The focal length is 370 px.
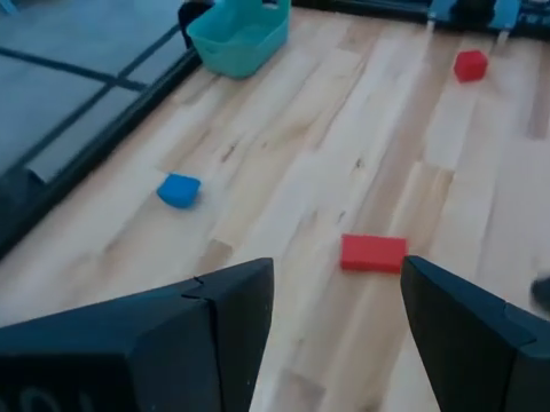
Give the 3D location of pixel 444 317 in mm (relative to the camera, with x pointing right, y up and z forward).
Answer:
(36, -24, 76)

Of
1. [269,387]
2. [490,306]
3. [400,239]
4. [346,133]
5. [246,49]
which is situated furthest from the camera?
[246,49]

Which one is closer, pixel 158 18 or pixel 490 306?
pixel 490 306

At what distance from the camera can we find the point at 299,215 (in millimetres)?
392

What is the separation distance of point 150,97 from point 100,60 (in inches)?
86.12

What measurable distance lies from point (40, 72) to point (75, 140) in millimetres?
801

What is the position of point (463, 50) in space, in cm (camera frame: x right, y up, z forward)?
(27.8, 22.9, 52.6)

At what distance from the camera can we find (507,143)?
411mm

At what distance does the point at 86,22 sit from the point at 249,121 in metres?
2.841

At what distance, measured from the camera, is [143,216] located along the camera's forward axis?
0.421m

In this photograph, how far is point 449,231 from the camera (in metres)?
0.354

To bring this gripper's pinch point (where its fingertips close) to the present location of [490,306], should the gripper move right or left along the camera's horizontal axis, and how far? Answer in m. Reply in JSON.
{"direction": "right", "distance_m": 0.024}

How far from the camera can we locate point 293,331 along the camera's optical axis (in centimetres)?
31.9

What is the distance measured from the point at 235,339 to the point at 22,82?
2818 millimetres

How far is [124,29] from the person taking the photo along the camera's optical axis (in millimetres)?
2597

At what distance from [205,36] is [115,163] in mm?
240

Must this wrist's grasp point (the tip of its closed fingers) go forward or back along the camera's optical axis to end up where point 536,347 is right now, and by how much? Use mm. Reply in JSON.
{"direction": "back", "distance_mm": 54}

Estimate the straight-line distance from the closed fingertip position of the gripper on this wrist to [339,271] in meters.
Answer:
0.246

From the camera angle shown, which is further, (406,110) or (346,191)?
(406,110)

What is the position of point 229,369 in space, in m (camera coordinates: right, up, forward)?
(-0.008, -0.030, 0.068)

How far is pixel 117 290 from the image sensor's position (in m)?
0.370

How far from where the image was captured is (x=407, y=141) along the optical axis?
43.4 centimetres

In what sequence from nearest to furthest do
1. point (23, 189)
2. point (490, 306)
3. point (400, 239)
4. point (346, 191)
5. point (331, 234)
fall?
point (490, 306), point (400, 239), point (331, 234), point (346, 191), point (23, 189)

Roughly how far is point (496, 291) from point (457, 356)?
0.959 ft

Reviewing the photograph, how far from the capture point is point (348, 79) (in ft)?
1.711

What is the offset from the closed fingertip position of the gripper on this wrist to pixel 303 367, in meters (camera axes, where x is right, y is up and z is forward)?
(0.005, -0.112, 0.192)

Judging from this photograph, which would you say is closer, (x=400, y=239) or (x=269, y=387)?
(x=269, y=387)
